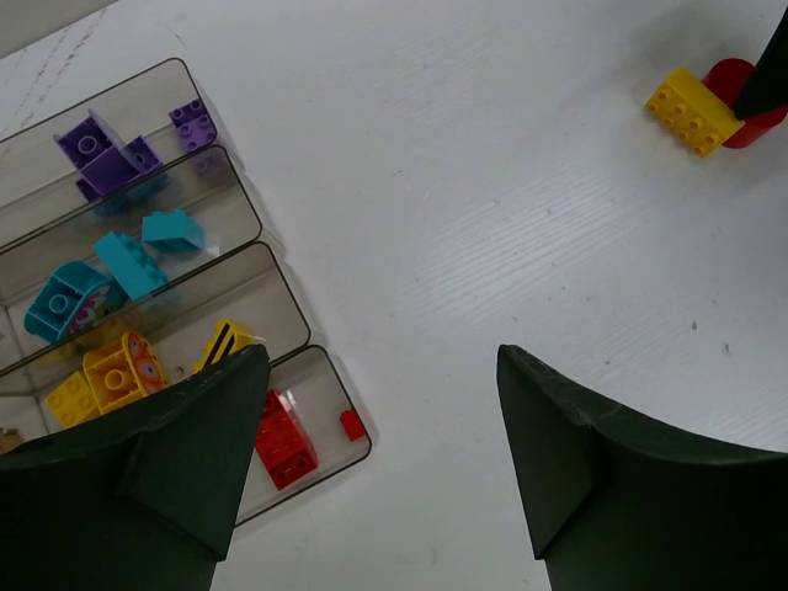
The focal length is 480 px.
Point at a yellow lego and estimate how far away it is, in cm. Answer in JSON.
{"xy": [685, 105], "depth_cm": 36.1}
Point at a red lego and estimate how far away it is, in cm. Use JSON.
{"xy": [351, 421], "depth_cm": 33.5}
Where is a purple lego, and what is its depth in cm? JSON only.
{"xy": [195, 126], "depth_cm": 37.8}
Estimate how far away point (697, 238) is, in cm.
36.4
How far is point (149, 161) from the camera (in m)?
0.375
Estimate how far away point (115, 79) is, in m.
0.412
